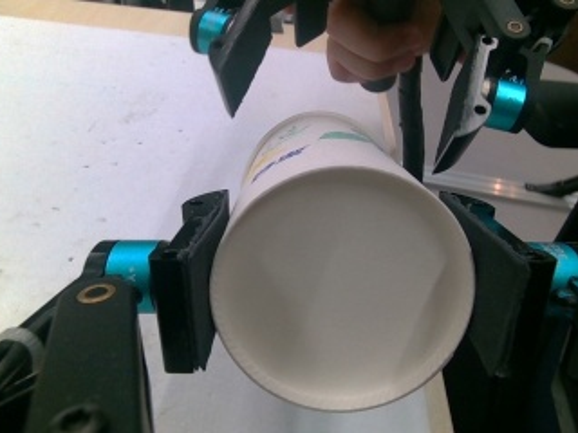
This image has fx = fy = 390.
The point at (526, 313) appears at a camera distance of seven centimetres.
The point at (559, 201) appears at a camera distance of one hundred twenty-one centimetres.
The point at (123, 231) appears at a camera distance of twenty-four centimetres.
The point at (65, 179) appears at a camera distance of twenty-seven centimetres.
The point at (508, 56) appears at a camera distance of thirteen centimetres.
The point at (192, 345) appears at a camera distance of eight centimetres.
From the lens, the point at (286, 412) is about eighteen centimetres away.
